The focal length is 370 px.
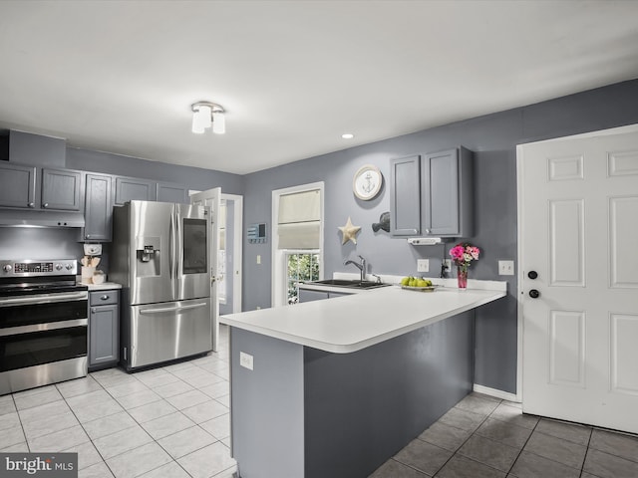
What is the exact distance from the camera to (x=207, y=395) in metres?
3.18

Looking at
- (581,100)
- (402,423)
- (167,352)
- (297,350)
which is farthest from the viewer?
(167,352)

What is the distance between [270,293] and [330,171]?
1.97 m

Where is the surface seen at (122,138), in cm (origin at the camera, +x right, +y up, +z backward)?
(-210, 107, -391)

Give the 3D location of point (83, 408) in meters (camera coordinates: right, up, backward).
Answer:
(-1.87, -1.35, -2.91)

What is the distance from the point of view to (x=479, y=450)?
2309 mm

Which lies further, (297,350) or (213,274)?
(213,274)

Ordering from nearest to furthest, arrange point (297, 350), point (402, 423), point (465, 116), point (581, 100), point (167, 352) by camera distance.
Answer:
point (297, 350)
point (402, 423)
point (581, 100)
point (465, 116)
point (167, 352)

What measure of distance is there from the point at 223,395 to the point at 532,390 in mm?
2499

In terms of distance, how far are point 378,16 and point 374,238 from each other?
2471 mm

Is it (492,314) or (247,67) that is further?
(492,314)

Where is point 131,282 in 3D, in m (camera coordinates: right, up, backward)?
(-1.91, -0.44, -3.74)

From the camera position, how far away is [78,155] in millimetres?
4215

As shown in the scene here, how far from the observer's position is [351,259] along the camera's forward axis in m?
4.27

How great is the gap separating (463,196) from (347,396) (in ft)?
6.60

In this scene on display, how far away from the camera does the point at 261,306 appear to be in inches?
215

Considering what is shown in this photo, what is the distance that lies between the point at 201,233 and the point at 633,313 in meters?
3.98

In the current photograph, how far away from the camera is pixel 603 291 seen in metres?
2.59

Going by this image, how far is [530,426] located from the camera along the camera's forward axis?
104 inches

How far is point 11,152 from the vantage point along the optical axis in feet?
11.8

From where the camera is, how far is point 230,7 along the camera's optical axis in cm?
179

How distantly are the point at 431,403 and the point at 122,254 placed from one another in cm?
332

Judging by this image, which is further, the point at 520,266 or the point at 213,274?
the point at 213,274
